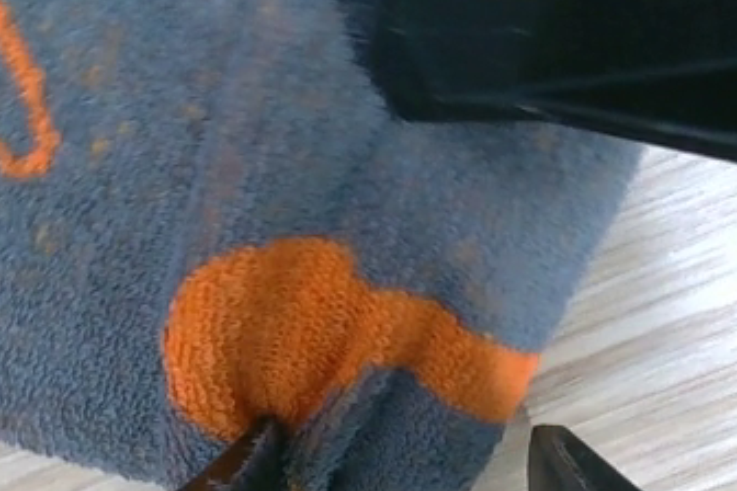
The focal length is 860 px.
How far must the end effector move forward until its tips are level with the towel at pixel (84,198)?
0.019 m
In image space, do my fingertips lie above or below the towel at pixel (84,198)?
Below
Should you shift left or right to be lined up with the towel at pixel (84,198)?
Left
